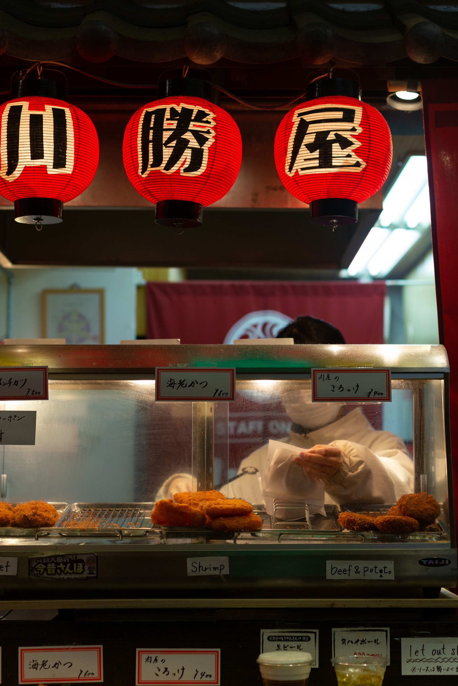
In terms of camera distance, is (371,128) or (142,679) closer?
(142,679)

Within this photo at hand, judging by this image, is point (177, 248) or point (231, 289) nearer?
point (177, 248)

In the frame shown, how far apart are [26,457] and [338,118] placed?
1852 millimetres

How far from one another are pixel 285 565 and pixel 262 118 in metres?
2.70

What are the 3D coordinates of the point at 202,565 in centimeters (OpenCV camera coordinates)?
(-9, 78, 228)

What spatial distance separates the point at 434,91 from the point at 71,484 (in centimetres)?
239

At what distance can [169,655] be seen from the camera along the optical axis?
2.23 meters

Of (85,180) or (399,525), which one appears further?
(85,180)

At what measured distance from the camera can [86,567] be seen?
2.28m

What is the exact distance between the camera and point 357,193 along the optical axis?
2740 millimetres

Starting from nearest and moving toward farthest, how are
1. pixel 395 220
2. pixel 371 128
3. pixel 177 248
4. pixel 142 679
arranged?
pixel 142 679 < pixel 371 128 < pixel 177 248 < pixel 395 220

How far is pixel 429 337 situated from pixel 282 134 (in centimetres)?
557

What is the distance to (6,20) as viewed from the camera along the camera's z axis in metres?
2.60

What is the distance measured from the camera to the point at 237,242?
5.12 metres

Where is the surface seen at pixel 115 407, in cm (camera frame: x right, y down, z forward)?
(-45, 25, 253)

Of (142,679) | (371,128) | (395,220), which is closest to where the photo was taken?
(142,679)

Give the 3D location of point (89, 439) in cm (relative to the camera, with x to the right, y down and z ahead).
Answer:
(-54, 38, 252)

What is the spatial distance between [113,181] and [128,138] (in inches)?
48.1

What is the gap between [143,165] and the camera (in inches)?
104

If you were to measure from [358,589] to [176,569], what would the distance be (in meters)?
0.65

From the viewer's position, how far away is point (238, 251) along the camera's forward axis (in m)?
5.10

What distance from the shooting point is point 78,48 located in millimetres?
2576

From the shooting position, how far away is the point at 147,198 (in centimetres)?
277
